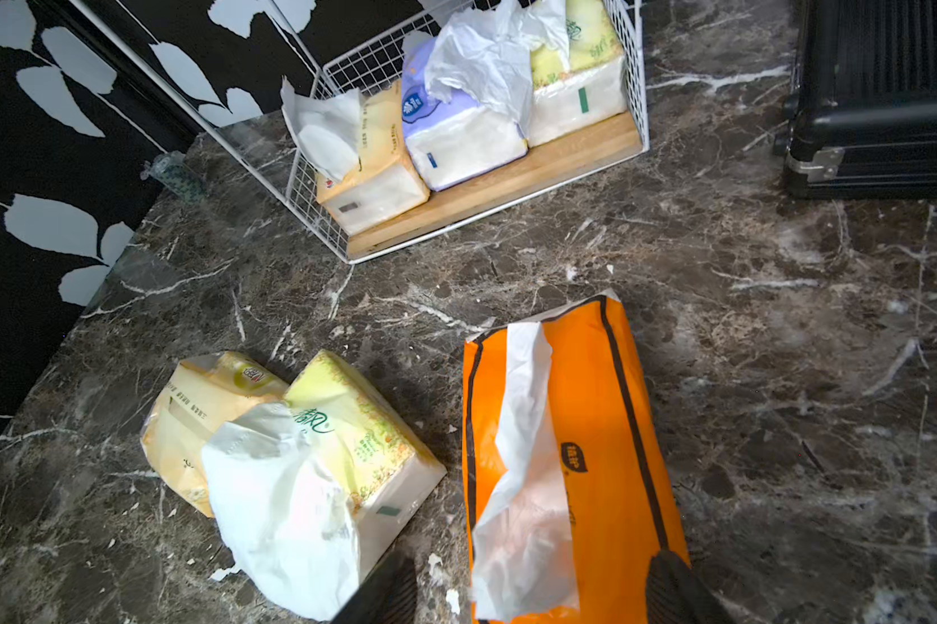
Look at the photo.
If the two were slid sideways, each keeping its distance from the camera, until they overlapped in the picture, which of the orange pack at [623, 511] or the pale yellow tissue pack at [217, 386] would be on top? the orange pack
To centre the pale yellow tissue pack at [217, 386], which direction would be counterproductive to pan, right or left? right
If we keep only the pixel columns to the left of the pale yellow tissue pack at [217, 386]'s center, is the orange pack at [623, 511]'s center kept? no
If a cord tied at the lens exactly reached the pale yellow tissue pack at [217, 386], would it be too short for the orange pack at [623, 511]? no
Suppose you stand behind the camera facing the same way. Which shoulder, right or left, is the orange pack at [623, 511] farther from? left
